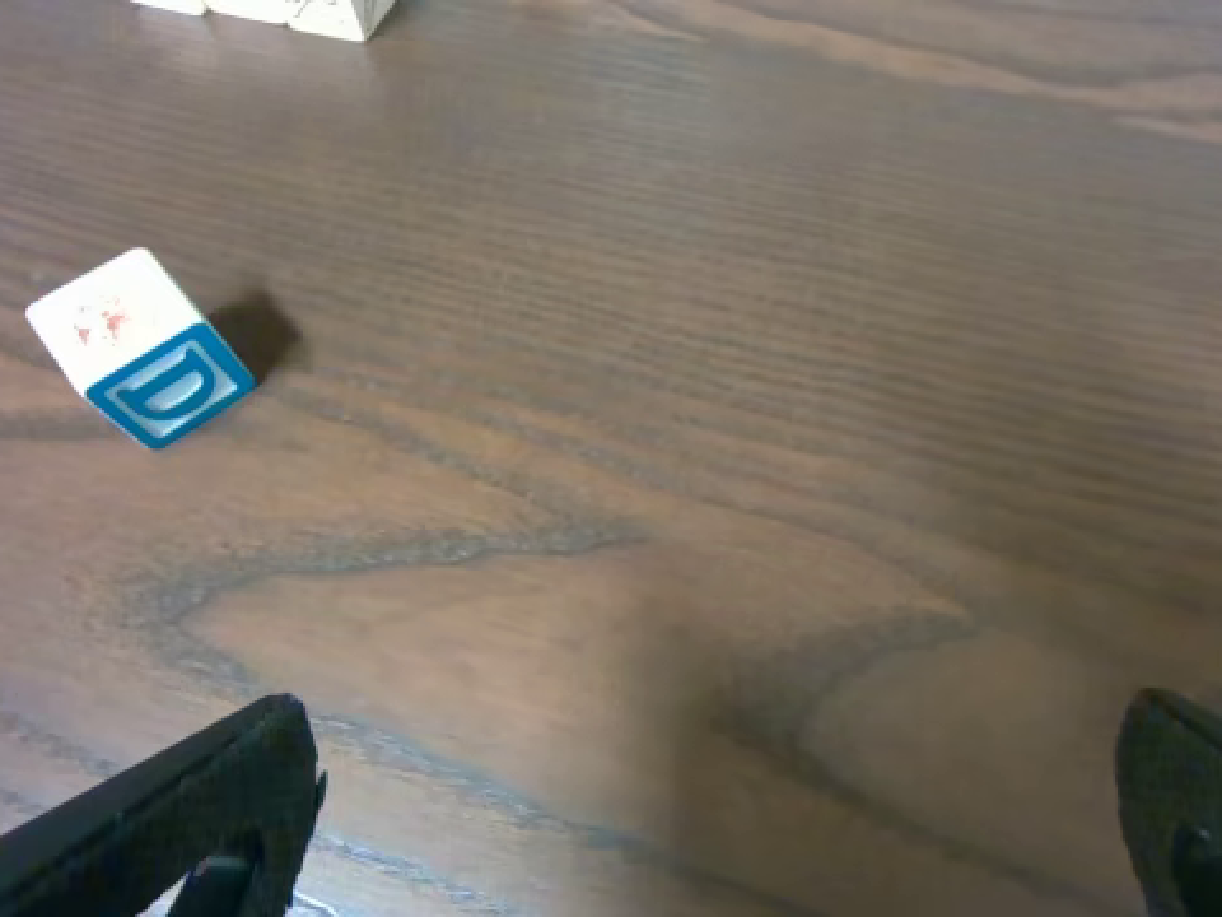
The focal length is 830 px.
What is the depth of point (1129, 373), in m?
0.223
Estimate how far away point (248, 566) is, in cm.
19.2
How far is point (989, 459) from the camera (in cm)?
21.0
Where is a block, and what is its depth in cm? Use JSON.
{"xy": [146, 360], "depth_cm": 18.5}
